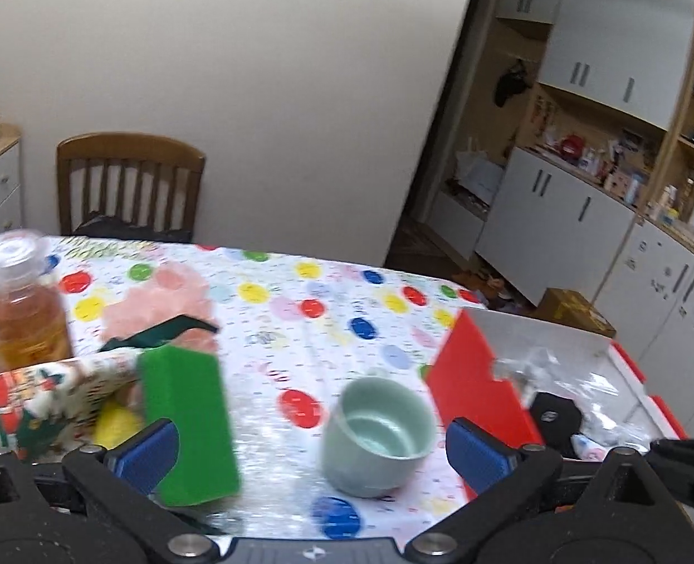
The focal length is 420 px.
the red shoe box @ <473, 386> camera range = 391 millimetres
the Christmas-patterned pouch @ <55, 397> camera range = 184 millimetres
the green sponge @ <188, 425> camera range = 249 millimetres
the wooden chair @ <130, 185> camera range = 1107 millimetres
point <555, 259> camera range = 2204 millimetres
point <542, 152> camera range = 2402 millimetres
